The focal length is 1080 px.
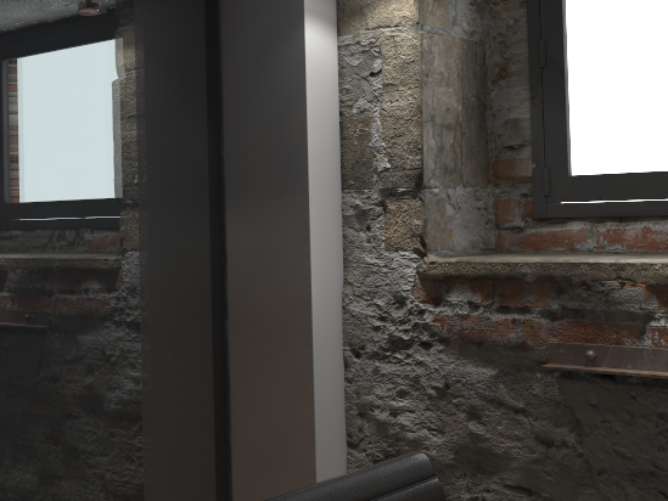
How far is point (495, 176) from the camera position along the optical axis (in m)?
3.50

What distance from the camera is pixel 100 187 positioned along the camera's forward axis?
3.18 m

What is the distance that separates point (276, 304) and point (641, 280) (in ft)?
3.84

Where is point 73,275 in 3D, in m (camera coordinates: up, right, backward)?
(-0.07, -0.75, -3.12)

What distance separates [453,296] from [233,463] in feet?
3.20

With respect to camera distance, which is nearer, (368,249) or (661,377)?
(661,377)

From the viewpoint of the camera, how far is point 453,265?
3.15 meters

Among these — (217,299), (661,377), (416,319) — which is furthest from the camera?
(217,299)

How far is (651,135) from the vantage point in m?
3.18

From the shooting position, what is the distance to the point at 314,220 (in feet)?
11.0

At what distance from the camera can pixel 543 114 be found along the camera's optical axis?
3375 mm

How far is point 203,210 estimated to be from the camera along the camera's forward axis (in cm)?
350

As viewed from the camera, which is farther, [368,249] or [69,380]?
[368,249]

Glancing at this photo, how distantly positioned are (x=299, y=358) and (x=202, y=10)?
1.17 m

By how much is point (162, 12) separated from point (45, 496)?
4.88 feet

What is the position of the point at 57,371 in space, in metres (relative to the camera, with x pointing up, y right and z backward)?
(-0.34, -0.78, -3.08)

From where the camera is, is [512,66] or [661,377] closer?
[661,377]

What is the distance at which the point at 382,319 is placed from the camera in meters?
3.35

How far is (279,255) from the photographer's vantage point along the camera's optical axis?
341cm

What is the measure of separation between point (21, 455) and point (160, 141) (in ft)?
3.34

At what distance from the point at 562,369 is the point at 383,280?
2.22 feet

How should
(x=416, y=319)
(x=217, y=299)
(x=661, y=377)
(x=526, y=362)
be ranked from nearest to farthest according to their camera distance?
(x=661, y=377) < (x=526, y=362) < (x=416, y=319) < (x=217, y=299)

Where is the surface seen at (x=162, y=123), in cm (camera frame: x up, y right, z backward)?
(40, -54, -337)
